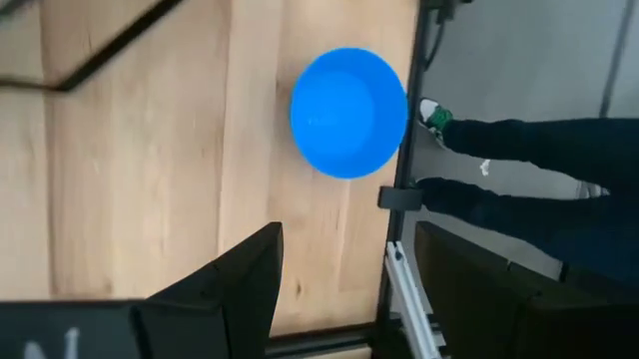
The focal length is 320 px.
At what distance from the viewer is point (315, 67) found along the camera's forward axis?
0.974 feet

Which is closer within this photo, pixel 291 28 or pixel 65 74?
pixel 65 74

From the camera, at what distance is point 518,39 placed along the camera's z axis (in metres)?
1.38

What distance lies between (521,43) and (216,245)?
1.59 m

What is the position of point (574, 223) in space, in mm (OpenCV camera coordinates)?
(551, 90, 698)

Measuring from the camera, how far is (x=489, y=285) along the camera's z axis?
0.07m

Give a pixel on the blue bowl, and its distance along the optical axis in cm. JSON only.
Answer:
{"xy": [348, 113], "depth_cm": 34.0}

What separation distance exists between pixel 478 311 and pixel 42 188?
326 millimetres

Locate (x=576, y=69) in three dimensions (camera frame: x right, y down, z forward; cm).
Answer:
(122.2, -54.6, 153.6)

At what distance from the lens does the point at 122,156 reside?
27.8cm

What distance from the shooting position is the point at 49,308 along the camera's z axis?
35mm

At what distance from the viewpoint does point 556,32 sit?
1.45m

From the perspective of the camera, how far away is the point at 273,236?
92mm

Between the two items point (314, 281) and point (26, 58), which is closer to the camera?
point (26, 58)

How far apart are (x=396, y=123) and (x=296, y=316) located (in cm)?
23.7

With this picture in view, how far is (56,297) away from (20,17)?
22.7 cm

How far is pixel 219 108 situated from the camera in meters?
0.30

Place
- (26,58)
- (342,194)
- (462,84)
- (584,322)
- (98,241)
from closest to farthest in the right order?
(584,322) < (26,58) < (98,241) < (342,194) < (462,84)
